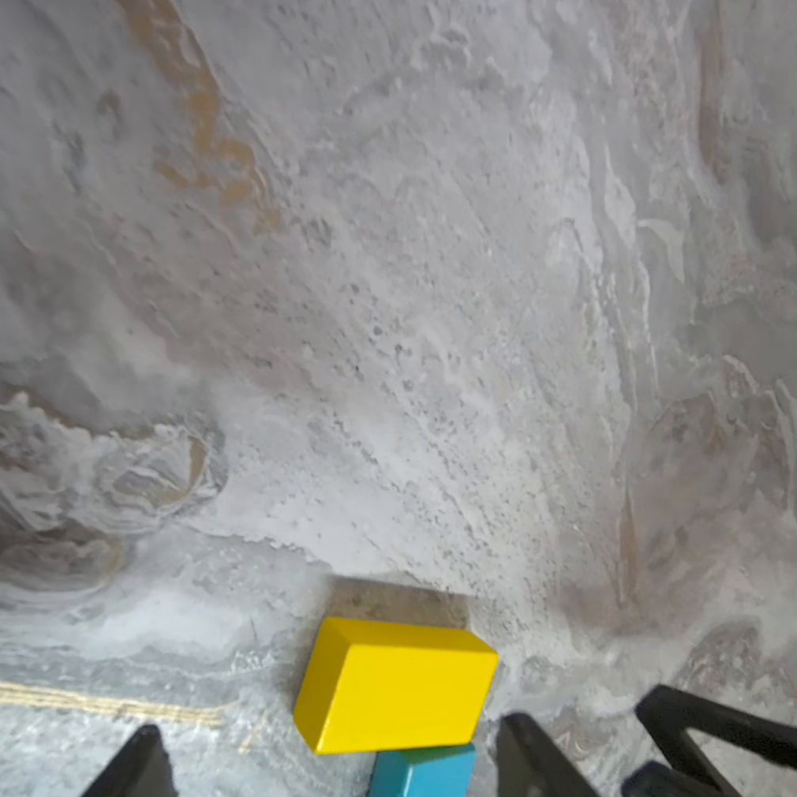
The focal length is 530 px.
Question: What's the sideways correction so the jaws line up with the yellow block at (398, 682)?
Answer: About 1.8 cm to the right.

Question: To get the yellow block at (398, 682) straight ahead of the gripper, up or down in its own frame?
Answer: To aim directly at the yellow block at (398, 682), the end effector must shift, in its own frame, down.

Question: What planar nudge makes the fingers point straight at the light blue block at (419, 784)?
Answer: I'd say 2.6 cm to the right and 7.4 cm down.

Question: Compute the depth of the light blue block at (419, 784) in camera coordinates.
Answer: I'd say 16.2 cm.

